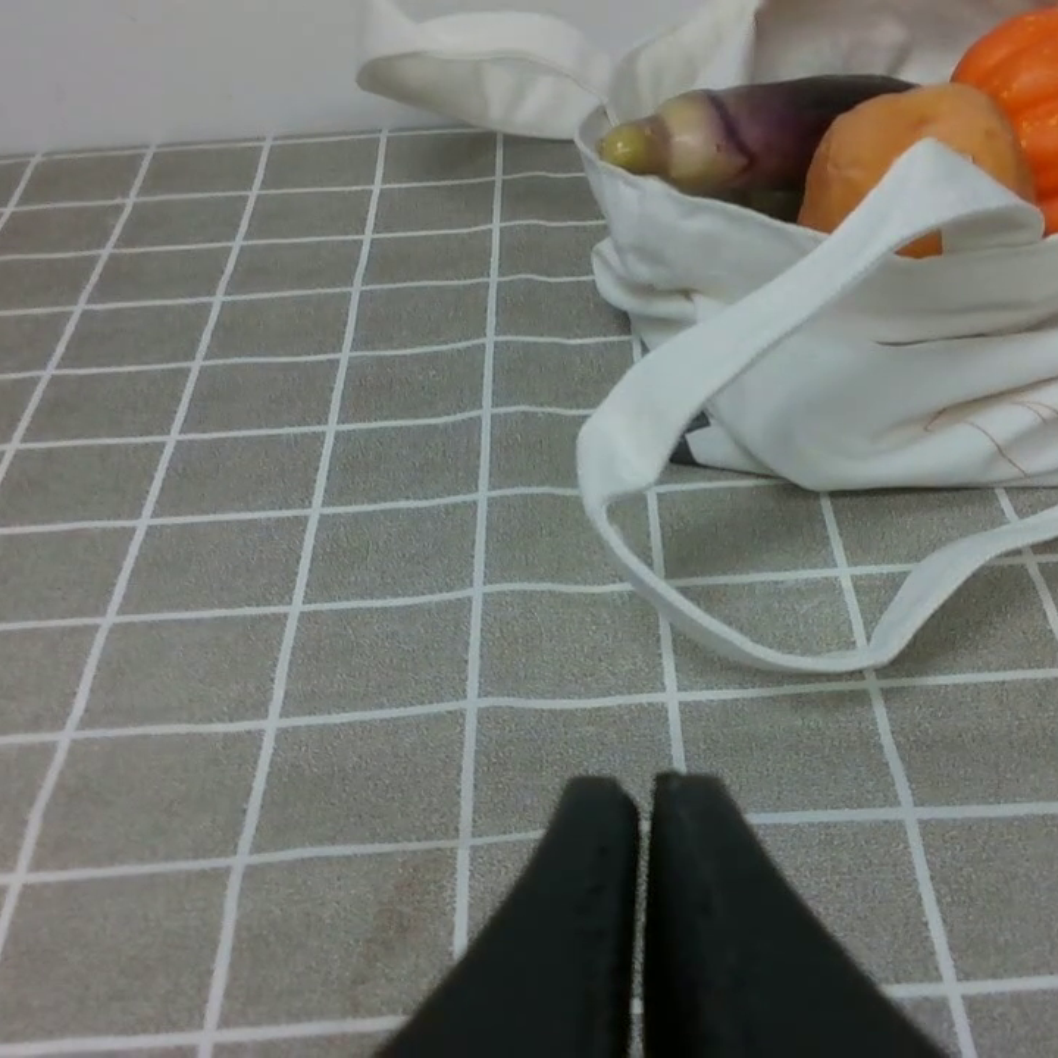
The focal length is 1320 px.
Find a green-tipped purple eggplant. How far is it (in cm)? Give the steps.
Location: (722, 141)
Edge pixels: (751, 84), (764, 189)
Apparent size = sqrt((764 - 751)^2 + (189 - 84)^2) = 106 px
True size ≈ 3.1 cm
Distance = focal length * true size / apparent size = 1320 * 3.1 / 106 = 38.6 cm
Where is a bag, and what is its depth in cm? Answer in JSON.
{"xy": [1016, 362], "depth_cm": 33.8}
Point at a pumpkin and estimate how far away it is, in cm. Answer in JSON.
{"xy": [1055, 63], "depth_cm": 36.9}
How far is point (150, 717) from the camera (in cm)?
30.3
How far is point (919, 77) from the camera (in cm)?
43.5
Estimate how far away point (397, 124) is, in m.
0.53
